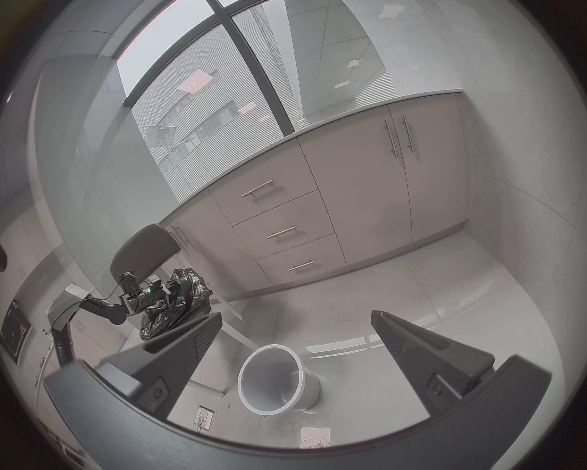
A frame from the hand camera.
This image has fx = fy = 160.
Prompt: From the camera's viewpoint, is the point at (x=215, y=150) closer in than the point at (x=323, y=173)?
(A) Yes (B) No
Response: (B)

Prompt: From the camera's viewpoint, is the point at (x=334, y=131) closer in than the point at (x=289, y=99)?
(A) No (B) Yes
Response: (B)

Prompt: From the camera's viewpoint, is the point at (x=288, y=273) closer in than the point at (x=267, y=374)?
(A) Yes (B) No
Response: (B)

Prompt: The point at (x=273, y=152) — depth?
(A) 108cm (B) 56cm
Response: (B)

Prompt: Find the distance between the point at (x=215, y=150) and the point at (x=267, y=374).
(A) 259cm (B) 484cm (C) 903cm (D) 139cm
Response: (D)

